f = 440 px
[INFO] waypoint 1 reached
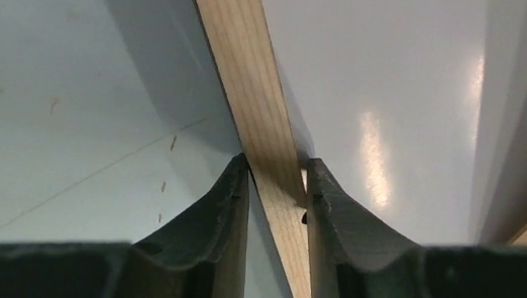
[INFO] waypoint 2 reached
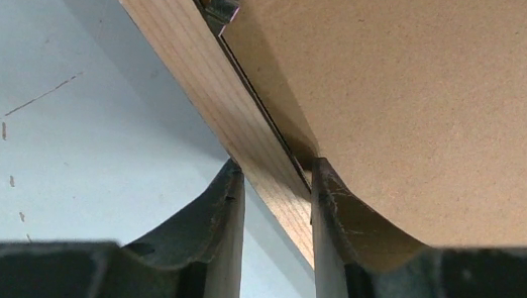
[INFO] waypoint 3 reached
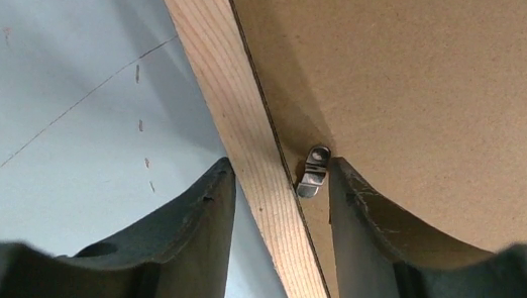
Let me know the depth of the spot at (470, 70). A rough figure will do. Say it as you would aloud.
Fourteen centimetres

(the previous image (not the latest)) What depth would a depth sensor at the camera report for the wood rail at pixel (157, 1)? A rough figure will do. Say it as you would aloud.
Ten centimetres

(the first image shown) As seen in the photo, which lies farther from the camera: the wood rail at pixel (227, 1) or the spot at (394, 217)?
The spot at (394, 217)

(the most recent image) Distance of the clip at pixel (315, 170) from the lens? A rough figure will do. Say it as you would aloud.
Sixteen centimetres

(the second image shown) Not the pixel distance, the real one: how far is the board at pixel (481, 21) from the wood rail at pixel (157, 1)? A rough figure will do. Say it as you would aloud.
Ten centimetres

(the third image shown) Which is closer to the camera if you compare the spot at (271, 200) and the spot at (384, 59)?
The spot at (384, 59)

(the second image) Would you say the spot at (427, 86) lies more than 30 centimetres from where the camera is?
No

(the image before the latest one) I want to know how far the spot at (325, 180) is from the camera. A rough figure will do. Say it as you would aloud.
Twelve centimetres

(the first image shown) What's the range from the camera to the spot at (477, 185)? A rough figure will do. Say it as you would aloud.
Twenty centimetres

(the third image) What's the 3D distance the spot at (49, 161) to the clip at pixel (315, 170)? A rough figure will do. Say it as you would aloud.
Nine centimetres

